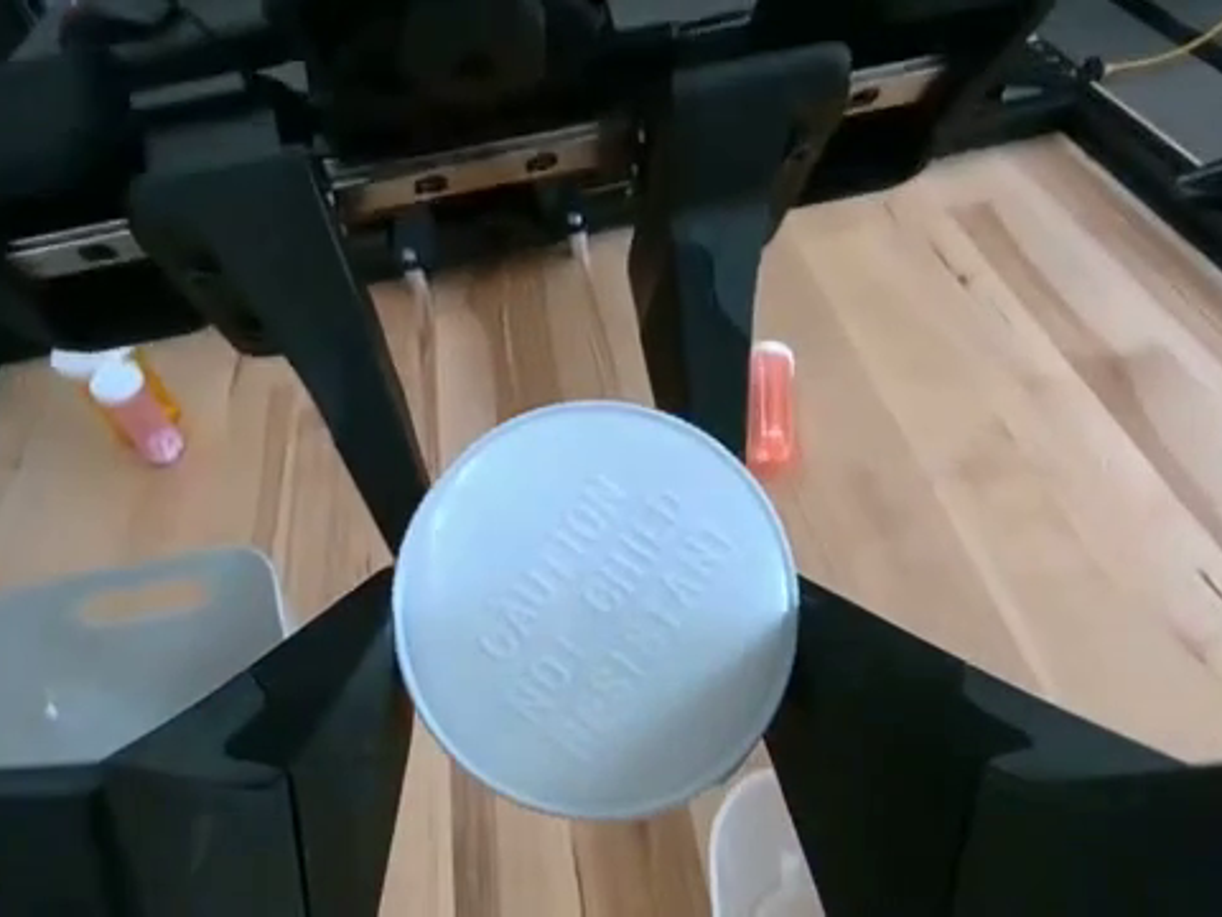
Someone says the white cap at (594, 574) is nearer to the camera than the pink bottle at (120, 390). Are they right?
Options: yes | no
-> yes
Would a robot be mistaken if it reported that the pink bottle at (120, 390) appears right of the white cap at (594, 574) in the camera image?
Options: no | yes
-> yes
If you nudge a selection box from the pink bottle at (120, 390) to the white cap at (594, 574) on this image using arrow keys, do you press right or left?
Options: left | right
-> right
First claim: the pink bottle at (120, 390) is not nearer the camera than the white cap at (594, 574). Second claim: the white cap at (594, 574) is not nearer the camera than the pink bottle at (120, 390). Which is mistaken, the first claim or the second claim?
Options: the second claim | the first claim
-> the second claim
